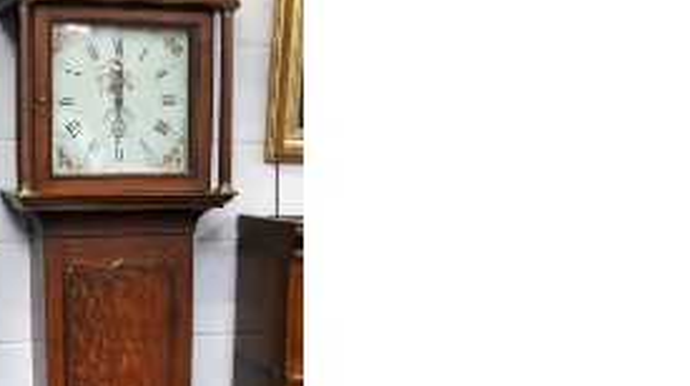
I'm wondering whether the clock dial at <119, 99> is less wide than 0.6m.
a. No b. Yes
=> b. Yes
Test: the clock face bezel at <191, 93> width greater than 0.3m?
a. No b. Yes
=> b. Yes
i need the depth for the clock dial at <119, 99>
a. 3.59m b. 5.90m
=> a. 3.59m
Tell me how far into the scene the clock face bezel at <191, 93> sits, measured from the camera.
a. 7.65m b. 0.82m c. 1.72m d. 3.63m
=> d. 3.63m
